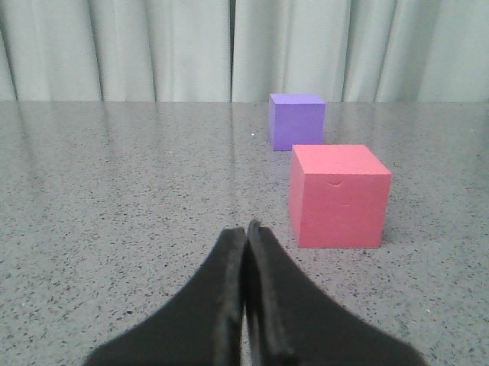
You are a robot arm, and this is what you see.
how far is the purple cube located at (297, 120) in front of gripper along the direction its pointing
Give it in centimetres. -> 34.4
How far is the purple cube located at (297, 120) displaced sideways from the gripper fingers? Give it in centimetres. -> right 6.8
What is the lateral distance, with direction, from the gripper tips to the pink-red cube located at (338, 195)? Give it in centimetres. -> right 6.7
Compute the distance along the gripper's forward axis from the finger tips to the pink-red cube located at (338, 195). Give it in centimetres. -> 14.0
